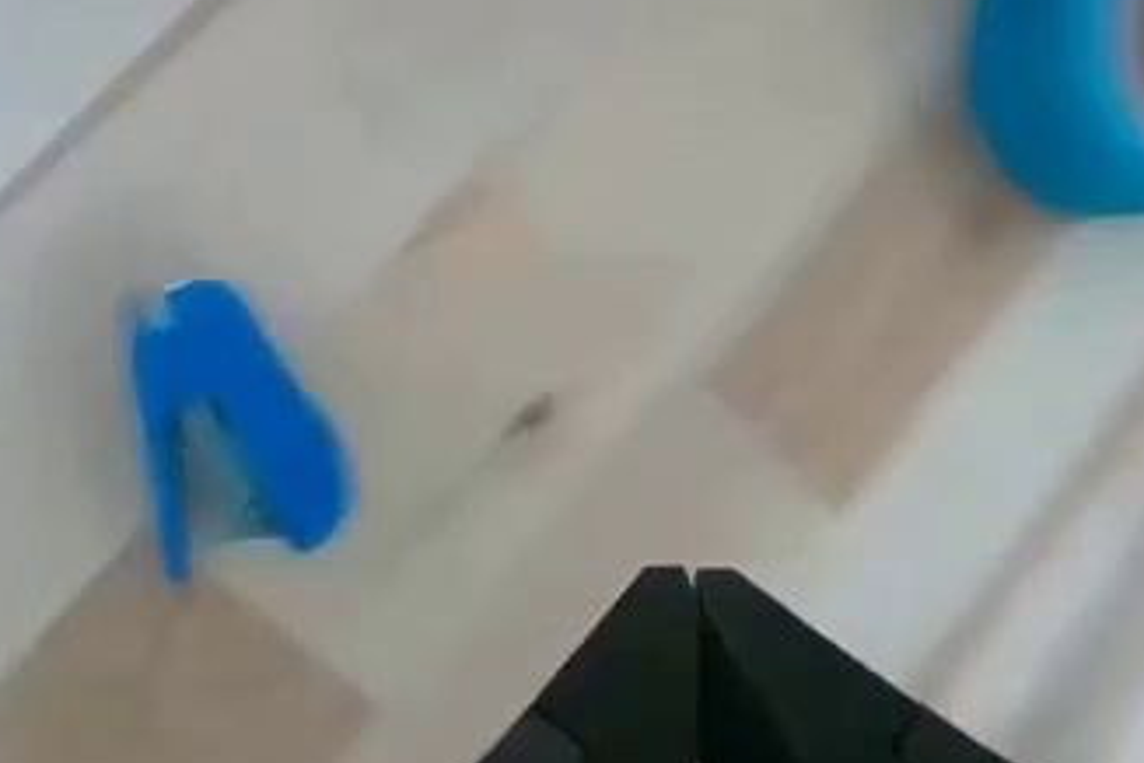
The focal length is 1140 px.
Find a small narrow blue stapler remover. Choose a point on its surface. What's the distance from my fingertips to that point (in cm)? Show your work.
Where the fingertips would meet: at (697, 617), depth ≈ 11.0 cm
Small narrow blue stapler remover: at (246, 470), depth ≈ 15.2 cm
Forward = object depth − fingertip depth = 15.2 − 11.0 = 4.2 cm
Right of the fingertips ≈ -5.6 cm
Down from the fingertips ≈ -1.2 cm
Distance = √(forward² + right² + down²) = √(4.2² + (-5.6)² + (-1.2)²) = 7.1 cm
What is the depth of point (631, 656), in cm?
8.3
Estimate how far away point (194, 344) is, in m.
0.147
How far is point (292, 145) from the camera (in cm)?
16.5
